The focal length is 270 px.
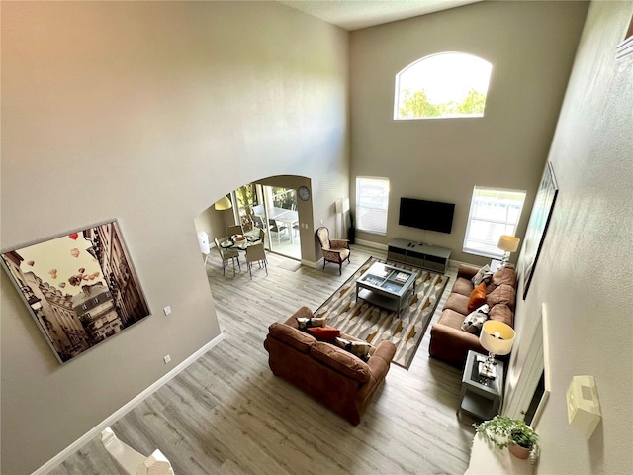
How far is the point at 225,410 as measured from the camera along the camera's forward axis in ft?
13.4

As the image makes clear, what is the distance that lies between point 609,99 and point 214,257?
885 cm

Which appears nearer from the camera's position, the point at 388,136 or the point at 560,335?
the point at 560,335

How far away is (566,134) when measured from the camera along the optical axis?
12.6 ft

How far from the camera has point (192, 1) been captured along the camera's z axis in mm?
3725

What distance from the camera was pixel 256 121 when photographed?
5086 mm

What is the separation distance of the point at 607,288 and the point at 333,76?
699cm

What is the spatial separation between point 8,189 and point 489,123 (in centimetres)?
796

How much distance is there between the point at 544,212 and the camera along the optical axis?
3779mm

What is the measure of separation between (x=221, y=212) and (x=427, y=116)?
23.1 feet

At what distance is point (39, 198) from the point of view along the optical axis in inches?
115

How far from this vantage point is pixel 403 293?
5641 millimetres

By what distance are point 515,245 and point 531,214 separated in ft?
3.12

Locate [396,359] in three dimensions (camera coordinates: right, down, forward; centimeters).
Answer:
(139, 213, 480)

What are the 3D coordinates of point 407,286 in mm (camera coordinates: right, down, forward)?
(1952, 1045, 5867)

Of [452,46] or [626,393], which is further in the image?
[452,46]

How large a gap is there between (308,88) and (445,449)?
22.4 feet

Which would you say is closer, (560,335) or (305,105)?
(560,335)

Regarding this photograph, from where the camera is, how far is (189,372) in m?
4.73

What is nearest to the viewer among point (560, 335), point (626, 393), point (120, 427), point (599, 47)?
point (626, 393)

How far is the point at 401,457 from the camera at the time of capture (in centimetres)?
345

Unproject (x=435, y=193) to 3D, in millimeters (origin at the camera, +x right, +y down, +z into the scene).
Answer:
(3142, -1160, 7250)

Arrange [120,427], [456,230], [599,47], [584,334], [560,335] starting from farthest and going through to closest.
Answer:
[456,230] → [120,427] → [599,47] → [560,335] → [584,334]
